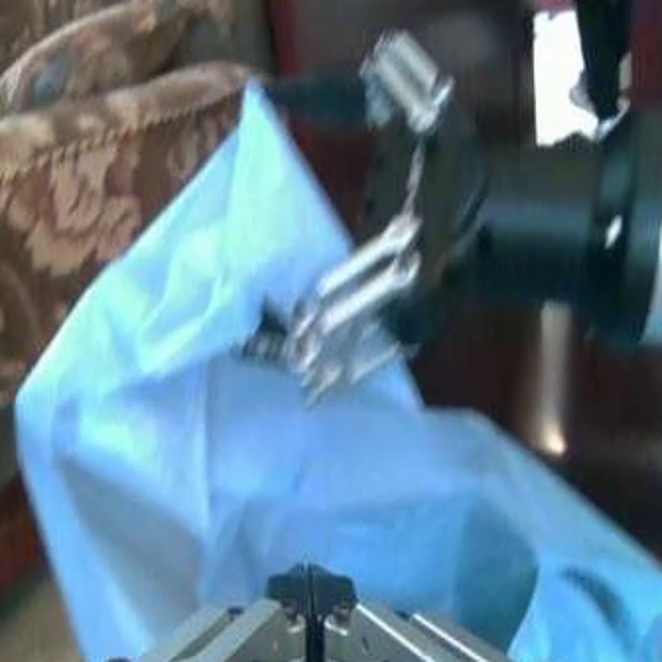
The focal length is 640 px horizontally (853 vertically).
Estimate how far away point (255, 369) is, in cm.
27.8
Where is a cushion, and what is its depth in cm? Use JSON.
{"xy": [121, 46], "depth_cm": 113.1}
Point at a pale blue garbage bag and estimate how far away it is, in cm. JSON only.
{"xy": [182, 471], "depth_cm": 27.1}
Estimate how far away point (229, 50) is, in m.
1.241
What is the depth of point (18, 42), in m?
1.438
